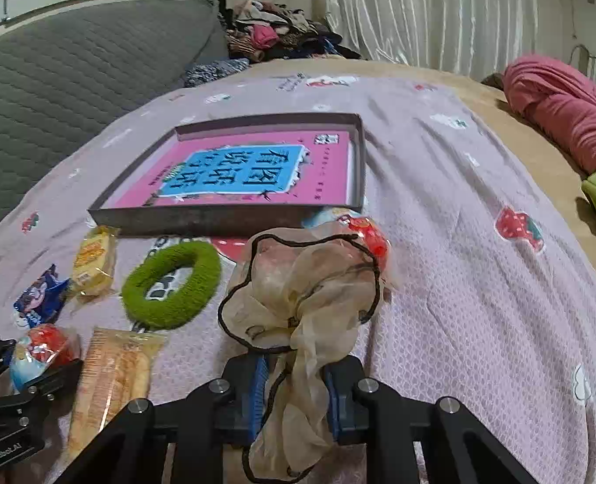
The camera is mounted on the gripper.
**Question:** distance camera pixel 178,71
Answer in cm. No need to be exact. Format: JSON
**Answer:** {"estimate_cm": 99}

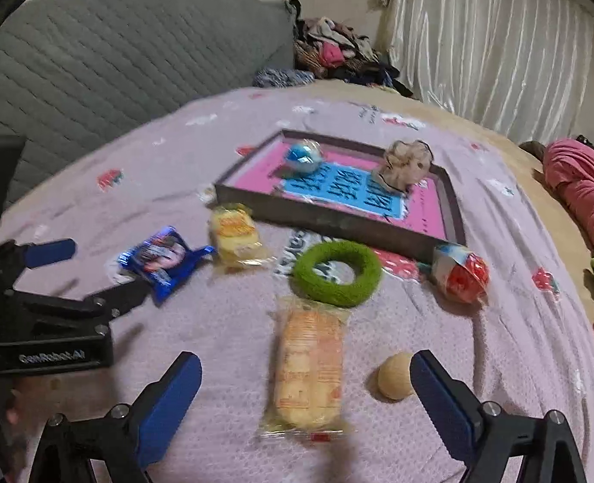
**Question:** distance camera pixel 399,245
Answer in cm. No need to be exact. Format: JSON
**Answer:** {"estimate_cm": 27}

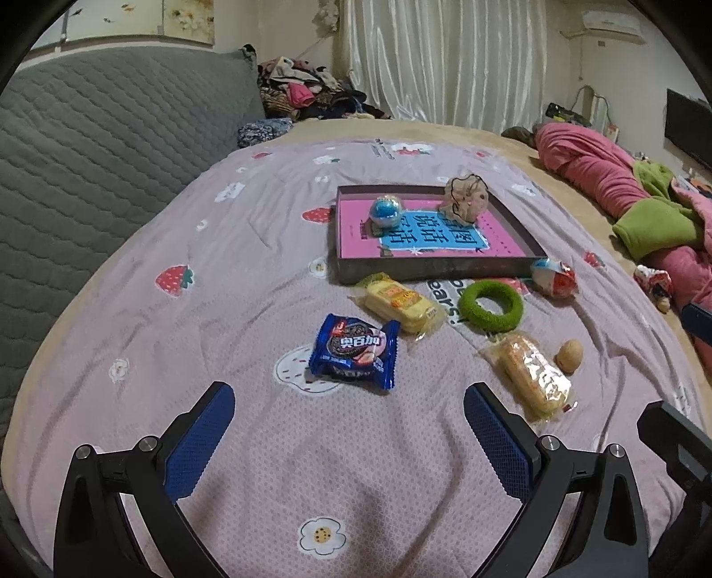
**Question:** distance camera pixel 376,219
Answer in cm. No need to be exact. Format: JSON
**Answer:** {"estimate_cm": 39}

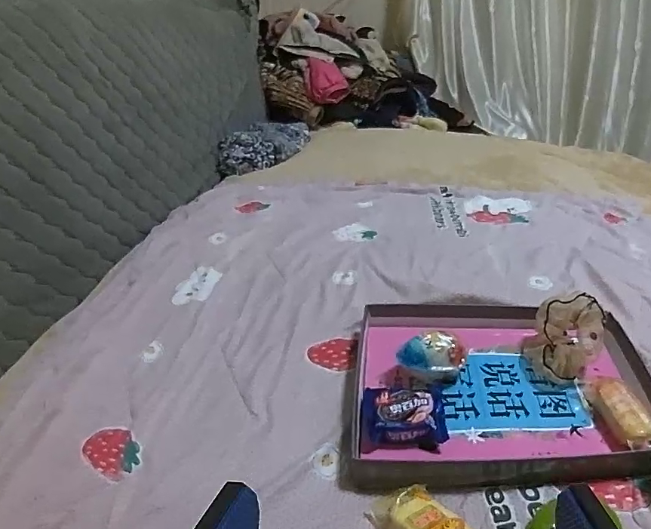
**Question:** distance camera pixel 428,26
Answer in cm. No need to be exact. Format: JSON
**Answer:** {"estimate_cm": 236}

